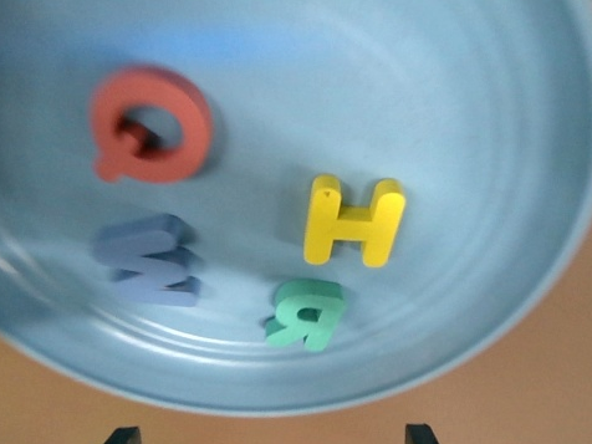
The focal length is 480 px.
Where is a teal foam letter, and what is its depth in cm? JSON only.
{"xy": [310, 306], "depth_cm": 17.8}
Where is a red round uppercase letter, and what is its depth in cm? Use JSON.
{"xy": [127, 154], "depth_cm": 13.3}
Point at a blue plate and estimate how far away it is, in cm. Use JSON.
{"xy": [450, 77], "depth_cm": 12.4}
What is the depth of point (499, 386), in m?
0.235
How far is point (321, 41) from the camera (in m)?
0.119
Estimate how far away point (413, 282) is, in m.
0.175
